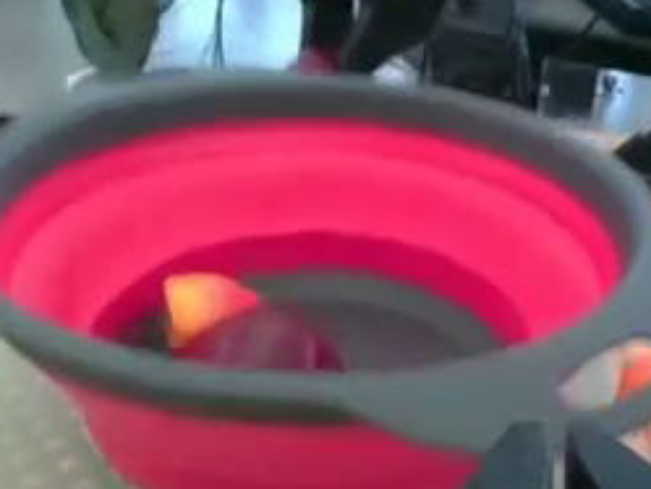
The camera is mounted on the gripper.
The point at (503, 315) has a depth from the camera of 30 centimetres.
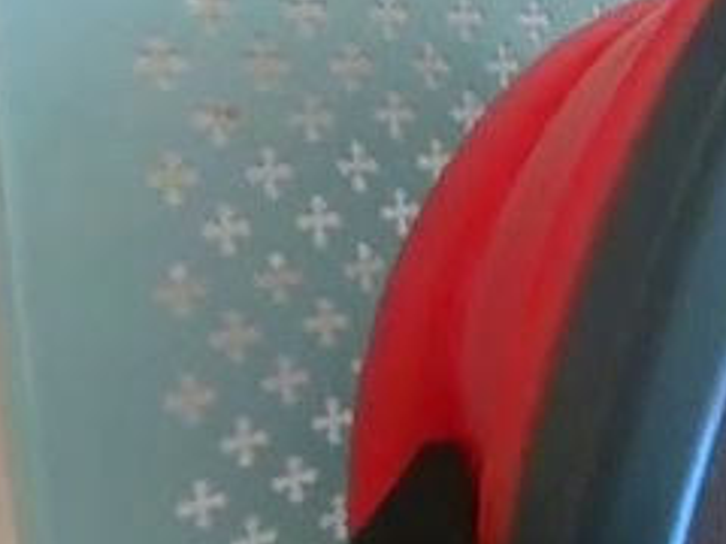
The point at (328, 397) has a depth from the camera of 16 centimetres.
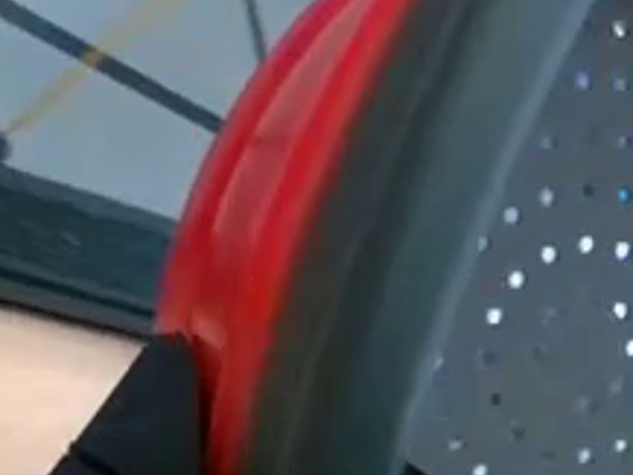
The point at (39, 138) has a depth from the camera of 198 centimetres.
